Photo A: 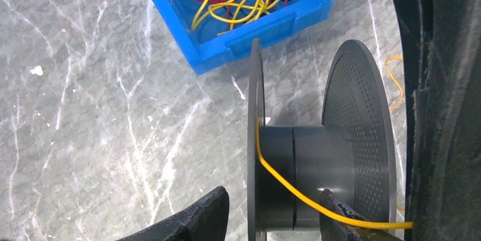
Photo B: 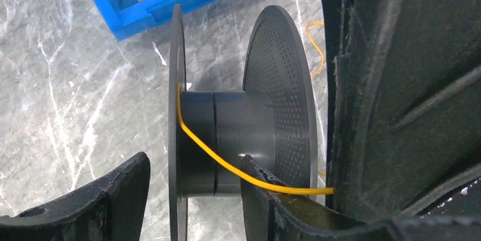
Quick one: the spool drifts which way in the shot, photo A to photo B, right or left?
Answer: left
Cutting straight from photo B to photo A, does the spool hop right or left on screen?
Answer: right
